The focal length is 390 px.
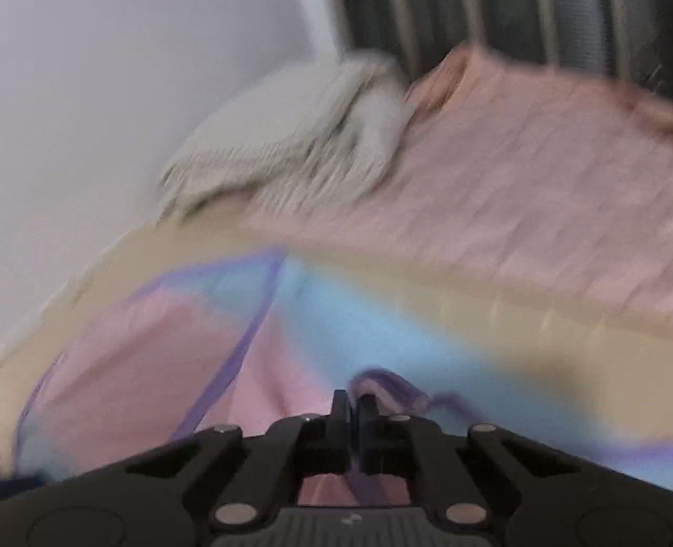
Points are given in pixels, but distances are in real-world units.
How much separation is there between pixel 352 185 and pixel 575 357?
25.3cm

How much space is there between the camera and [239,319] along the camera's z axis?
10.83 inches

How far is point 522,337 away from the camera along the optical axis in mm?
197

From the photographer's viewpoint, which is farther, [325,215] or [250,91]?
[250,91]

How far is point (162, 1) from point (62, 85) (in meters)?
0.225

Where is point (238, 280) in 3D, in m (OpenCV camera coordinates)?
(-0.081, 0.005, 0.317)

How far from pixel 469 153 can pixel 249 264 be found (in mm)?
269

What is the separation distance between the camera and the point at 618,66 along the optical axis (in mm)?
481

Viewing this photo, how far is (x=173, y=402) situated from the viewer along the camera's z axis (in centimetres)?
22.1

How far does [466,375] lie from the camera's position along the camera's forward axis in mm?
187

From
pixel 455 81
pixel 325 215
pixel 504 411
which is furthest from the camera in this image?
pixel 455 81

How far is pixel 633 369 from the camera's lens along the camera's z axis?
155 millimetres

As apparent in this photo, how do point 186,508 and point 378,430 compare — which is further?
point 378,430

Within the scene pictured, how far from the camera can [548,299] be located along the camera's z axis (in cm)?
21.3

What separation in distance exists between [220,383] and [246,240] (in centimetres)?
18.6

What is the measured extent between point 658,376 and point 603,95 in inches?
22.20

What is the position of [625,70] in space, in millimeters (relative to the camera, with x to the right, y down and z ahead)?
(482, -362, 466)

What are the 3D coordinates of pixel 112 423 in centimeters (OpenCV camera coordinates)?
(-15.2, 9.7, 21.8)

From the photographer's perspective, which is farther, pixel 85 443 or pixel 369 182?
pixel 369 182

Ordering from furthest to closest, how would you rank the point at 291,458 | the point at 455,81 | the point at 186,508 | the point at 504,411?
the point at 455,81 → the point at 504,411 → the point at 291,458 → the point at 186,508

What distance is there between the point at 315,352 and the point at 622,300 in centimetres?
19.0

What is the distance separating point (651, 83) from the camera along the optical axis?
480 mm

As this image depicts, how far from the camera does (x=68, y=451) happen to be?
0.672ft
